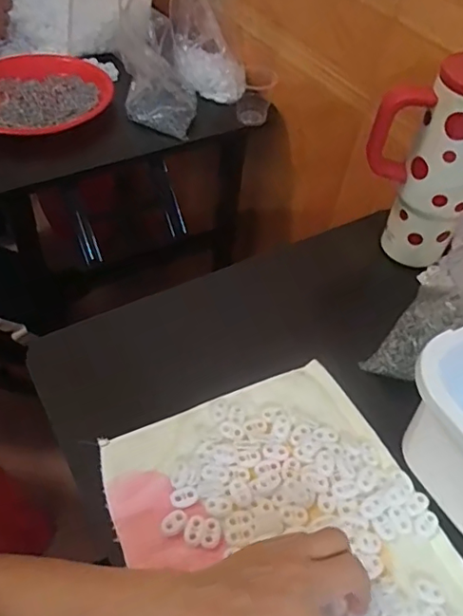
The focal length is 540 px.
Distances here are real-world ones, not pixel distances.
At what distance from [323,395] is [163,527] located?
194 millimetres

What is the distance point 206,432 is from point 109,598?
160 mm

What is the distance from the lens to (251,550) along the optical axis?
1.202 ft

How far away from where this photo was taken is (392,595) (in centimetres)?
39.0

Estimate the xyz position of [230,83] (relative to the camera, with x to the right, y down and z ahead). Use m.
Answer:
(-0.002, -0.366, 0.877)

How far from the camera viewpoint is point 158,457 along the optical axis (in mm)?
455

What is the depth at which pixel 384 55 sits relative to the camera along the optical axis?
26.81 inches

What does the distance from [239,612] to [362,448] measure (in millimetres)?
195

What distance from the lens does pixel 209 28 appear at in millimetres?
867

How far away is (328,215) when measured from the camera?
2.894ft

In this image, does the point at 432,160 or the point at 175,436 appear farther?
the point at 432,160

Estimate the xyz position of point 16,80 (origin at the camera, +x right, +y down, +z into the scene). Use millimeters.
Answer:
(-357, -379, 879)

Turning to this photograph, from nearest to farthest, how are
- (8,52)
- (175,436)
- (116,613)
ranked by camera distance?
(116,613) → (175,436) → (8,52)

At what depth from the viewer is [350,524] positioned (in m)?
0.423

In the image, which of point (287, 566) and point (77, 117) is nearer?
point (287, 566)

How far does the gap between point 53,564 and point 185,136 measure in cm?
62.3

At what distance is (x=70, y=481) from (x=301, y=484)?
99.6 cm

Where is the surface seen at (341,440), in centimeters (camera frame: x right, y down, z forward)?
(9.6, 11.6, 47.5)

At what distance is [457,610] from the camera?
1.292ft

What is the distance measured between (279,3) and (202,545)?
75.8 centimetres

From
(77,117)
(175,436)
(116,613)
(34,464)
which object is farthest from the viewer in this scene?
(34,464)

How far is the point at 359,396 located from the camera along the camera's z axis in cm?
74.9

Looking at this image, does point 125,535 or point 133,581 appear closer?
point 133,581
